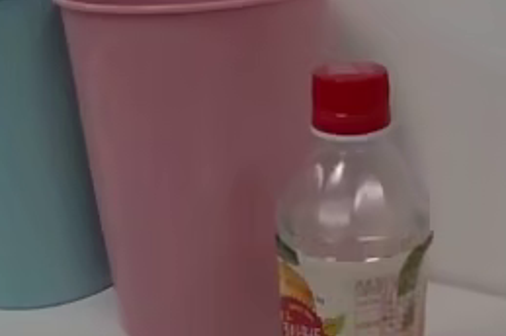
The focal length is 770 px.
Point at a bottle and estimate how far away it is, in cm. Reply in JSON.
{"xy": [352, 241], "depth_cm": 30.5}
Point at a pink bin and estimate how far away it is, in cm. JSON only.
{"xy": [194, 116], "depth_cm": 40.8}
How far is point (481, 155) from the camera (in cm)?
50.8
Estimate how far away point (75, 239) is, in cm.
54.3
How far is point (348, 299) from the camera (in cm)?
31.3
